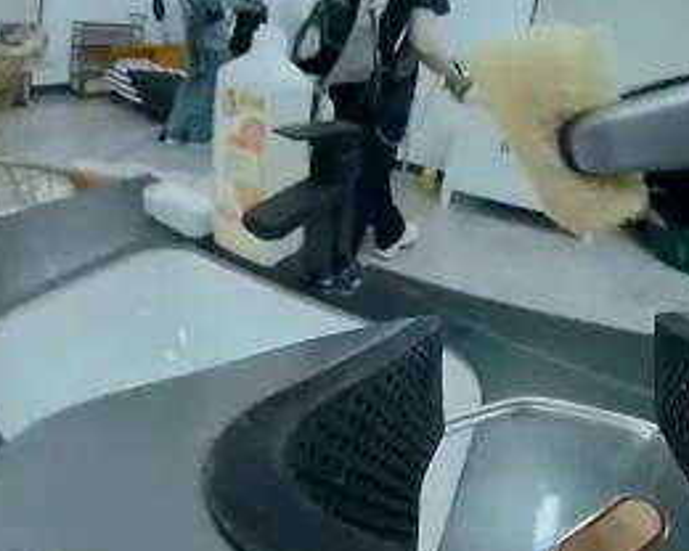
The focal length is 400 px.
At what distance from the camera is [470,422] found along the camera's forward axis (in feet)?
1.111

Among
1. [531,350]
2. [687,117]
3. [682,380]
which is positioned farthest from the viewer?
[531,350]

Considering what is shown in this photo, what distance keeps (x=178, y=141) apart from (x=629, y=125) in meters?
3.486

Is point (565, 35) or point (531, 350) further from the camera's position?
point (531, 350)

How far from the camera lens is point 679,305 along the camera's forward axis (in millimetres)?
1665

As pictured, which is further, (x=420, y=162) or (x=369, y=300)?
(x=420, y=162)

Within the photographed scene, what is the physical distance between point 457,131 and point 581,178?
96.40 inches

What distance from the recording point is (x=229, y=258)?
542 mm

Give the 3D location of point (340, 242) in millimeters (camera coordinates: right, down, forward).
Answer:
(-5, -37, 489)

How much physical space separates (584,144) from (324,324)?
1.205 ft

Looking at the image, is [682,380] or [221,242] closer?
[682,380]

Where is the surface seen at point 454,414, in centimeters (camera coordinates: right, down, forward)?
(8.3, 12.0, 35.1)

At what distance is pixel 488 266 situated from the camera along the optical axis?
2116mm

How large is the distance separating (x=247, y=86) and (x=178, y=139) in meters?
3.087

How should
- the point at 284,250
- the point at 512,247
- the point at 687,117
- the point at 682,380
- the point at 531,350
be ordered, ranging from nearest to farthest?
the point at 682,380
the point at 687,117
the point at 531,350
the point at 284,250
the point at 512,247

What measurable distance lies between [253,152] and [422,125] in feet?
8.638

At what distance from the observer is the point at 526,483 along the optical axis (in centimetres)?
29.0

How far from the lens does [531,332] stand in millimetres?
429

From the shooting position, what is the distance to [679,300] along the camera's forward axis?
1702mm

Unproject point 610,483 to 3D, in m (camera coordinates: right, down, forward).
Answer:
(0.178, 0.177, 0.272)

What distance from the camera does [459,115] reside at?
2307mm

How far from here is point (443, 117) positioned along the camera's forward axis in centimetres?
272.8

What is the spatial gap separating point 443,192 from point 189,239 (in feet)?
7.387
